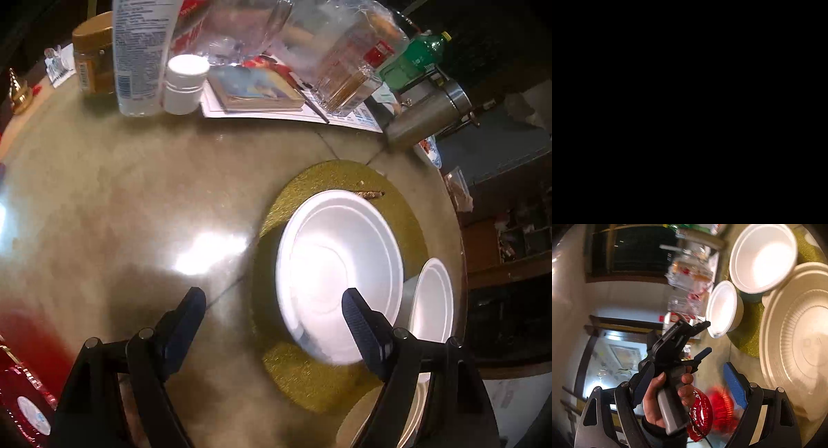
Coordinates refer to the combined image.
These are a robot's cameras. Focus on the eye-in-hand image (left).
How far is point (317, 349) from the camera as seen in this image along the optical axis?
0.12 metres

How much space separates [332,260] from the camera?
0.582ft

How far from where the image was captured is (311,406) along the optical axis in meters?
0.16

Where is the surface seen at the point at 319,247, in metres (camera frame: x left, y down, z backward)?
(-0.037, 0.012, -0.173)

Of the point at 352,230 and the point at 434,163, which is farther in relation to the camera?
the point at 434,163

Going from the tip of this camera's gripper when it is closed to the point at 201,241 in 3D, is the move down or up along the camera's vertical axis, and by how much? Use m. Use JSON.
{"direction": "up", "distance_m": 0.028}

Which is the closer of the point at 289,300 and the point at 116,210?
the point at 289,300

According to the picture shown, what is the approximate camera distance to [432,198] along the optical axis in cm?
41.6

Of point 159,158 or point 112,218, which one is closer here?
point 112,218

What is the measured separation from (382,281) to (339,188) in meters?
0.11

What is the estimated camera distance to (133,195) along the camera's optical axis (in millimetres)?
154

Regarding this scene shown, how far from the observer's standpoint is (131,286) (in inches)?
5.47

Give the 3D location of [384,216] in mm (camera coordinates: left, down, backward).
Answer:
(-150, -23, -260)

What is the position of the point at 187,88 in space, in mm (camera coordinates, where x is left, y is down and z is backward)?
(72, -121, -136)

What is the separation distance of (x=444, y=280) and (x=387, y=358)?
0.24m

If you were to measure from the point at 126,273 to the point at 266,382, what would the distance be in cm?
15.8

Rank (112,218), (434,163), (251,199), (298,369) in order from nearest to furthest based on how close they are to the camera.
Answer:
(112,218), (298,369), (251,199), (434,163)

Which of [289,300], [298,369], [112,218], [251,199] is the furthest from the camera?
[251,199]

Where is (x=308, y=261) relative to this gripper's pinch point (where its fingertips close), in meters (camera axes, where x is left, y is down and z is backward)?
(-0.029, -0.012, -0.037)

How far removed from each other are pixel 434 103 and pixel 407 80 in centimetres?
37.9

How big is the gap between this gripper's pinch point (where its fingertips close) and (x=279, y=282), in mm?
14

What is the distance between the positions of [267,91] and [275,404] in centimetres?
32.9

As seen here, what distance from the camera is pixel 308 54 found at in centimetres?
20.5

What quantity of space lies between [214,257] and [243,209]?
2.07 inches

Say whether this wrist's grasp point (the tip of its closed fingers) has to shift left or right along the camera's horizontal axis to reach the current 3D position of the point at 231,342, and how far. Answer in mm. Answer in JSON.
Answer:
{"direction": "left", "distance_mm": 37}

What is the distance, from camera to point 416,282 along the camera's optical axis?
0.591ft

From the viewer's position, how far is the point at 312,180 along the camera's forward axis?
8.49 inches
